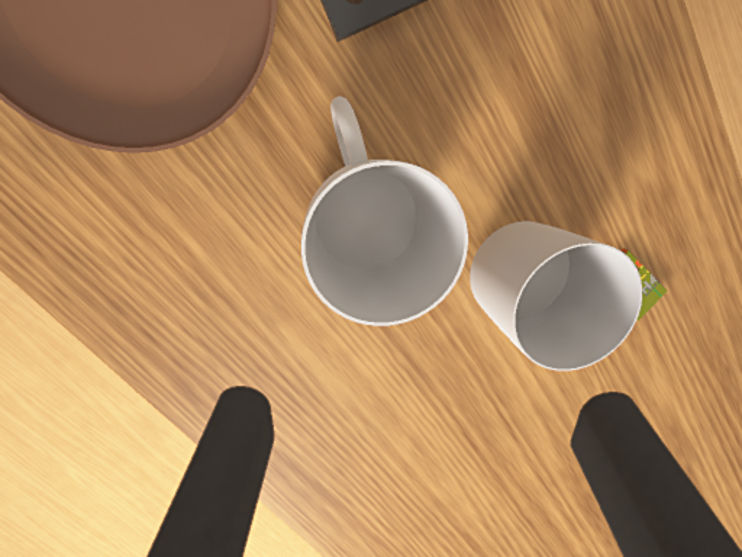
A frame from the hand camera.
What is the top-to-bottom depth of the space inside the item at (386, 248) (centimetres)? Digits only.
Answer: 8.3
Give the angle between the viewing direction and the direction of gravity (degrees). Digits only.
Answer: 20
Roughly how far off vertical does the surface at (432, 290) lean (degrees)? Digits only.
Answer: 1
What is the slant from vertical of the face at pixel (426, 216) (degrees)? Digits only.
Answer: 9
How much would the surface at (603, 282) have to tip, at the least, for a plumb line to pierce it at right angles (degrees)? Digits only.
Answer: 89
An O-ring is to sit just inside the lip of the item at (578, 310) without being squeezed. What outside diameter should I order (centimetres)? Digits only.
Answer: 8.6
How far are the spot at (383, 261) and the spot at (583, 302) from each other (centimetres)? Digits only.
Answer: 15.9
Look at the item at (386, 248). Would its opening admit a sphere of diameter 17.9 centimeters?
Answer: Nope.
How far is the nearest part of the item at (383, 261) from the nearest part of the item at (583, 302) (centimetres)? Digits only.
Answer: 4.5
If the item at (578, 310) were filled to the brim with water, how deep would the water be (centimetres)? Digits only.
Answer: 7.7
